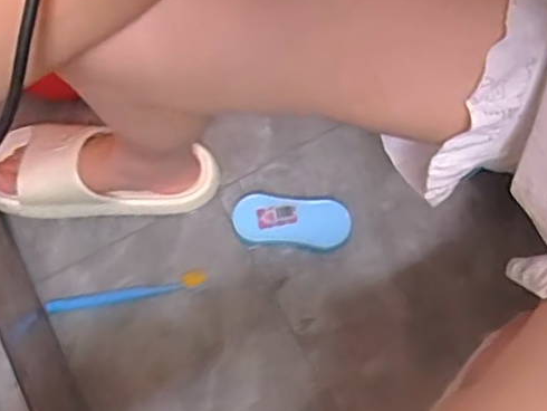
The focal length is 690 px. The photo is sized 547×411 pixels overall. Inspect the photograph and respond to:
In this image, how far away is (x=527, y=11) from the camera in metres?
0.405

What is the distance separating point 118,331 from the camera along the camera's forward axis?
0.752 meters

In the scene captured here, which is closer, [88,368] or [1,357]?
[1,357]

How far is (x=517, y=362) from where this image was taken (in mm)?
409

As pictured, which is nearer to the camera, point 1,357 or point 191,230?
point 1,357

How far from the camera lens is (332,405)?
2.389 ft

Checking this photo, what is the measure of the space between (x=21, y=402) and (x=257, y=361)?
0.265 m

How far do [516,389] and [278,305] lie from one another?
0.405 metres

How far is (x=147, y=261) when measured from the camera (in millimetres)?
788

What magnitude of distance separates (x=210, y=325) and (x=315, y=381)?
13.0 centimetres

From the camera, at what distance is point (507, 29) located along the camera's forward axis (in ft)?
1.338

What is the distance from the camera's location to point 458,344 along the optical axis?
2.403 feet

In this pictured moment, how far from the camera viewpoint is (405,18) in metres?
0.374

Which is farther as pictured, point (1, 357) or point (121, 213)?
point (121, 213)

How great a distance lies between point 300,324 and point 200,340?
0.112m

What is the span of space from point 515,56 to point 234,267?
440 mm

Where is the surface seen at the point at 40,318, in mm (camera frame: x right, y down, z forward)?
(-254, 124, 757)

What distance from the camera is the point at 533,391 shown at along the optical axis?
378 millimetres

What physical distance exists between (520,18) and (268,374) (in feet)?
1.548

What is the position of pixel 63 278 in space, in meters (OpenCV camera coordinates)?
(-0.236, 0.082, 0.778)

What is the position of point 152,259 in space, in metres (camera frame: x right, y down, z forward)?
(-0.138, 0.062, 0.788)

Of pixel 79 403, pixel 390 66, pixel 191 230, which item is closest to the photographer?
pixel 390 66

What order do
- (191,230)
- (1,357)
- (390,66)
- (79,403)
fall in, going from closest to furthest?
1. (390,66)
2. (1,357)
3. (79,403)
4. (191,230)
